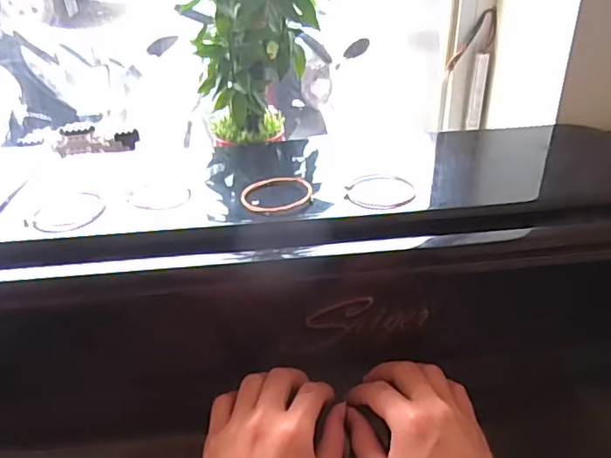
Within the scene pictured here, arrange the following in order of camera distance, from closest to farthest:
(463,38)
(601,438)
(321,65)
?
(463,38) < (601,438) < (321,65)

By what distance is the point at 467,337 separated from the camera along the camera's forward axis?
130.9 cm

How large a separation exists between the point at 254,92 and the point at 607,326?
0.883 meters

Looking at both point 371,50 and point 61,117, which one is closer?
point 61,117

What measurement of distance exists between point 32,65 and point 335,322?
49.44 inches

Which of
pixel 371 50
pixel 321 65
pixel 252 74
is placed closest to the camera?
pixel 252 74

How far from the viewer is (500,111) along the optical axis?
80.5cm

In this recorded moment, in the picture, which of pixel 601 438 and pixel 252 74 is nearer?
pixel 252 74

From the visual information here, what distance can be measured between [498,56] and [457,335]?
2.411ft

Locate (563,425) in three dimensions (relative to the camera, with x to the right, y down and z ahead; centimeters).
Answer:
(55.1, 41.9, 120.4)

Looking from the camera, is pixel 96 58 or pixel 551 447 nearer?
pixel 551 447

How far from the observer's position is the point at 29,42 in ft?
4.425

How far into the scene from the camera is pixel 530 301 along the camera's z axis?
122.9 cm

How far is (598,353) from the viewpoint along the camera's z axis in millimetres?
1153

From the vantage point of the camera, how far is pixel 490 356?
1285mm

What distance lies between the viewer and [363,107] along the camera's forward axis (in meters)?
1.662

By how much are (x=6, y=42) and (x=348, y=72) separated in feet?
2.964

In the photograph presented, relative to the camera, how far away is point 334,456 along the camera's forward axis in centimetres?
39.6

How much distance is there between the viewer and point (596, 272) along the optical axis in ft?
3.662

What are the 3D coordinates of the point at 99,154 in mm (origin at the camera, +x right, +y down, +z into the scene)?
(-246, -89, 671)

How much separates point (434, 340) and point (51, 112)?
111.2 centimetres

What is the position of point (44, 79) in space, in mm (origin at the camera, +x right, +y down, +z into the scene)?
(-654, -372, 1410)

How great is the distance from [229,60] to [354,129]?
97.4cm
